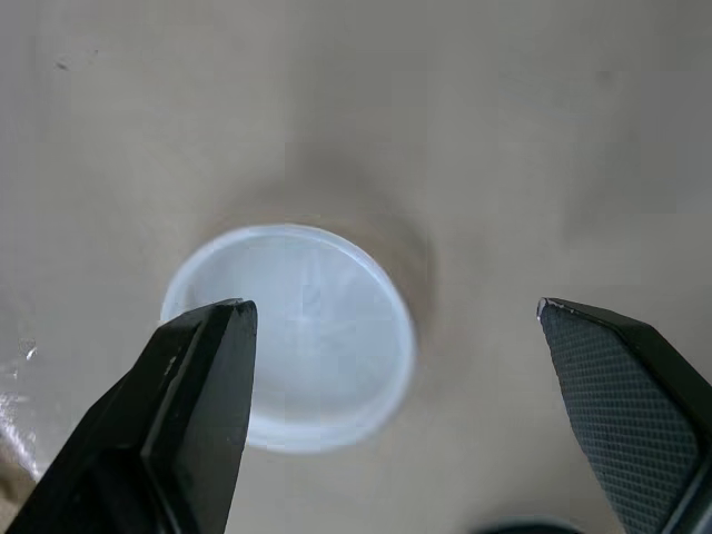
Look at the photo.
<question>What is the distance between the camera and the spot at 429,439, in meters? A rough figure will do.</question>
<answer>about 0.13 m</answer>
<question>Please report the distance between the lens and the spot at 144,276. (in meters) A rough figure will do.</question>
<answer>about 0.12 m</answer>
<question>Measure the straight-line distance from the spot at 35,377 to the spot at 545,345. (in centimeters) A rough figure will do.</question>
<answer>about 15 cm</answer>
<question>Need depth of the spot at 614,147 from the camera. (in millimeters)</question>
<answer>about 102 mm</answer>
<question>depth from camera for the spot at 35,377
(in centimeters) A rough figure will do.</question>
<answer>about 13 cm</answer>
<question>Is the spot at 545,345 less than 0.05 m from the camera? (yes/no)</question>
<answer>no</answer>
